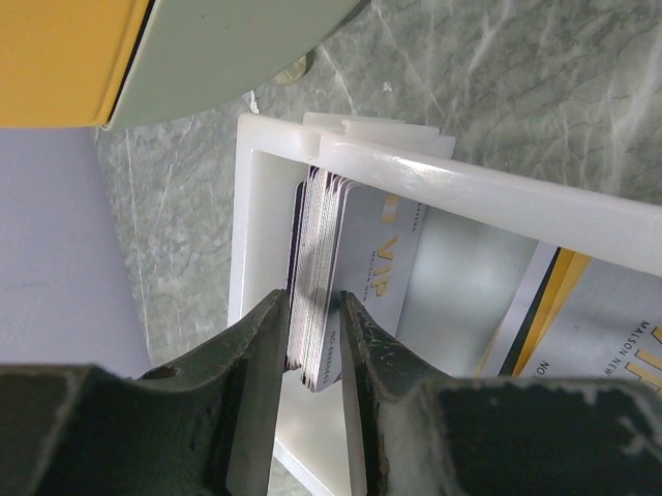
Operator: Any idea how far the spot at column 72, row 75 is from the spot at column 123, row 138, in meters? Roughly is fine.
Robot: about 0.28 m
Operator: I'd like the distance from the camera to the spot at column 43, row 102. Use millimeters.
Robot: about 136 mm
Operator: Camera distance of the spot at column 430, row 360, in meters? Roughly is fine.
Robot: about 0.19 m
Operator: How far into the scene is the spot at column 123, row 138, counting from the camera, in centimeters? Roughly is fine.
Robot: about 39 cm
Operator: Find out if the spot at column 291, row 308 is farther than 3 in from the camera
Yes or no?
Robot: yes
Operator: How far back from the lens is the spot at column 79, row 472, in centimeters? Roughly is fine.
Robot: about 3 cm
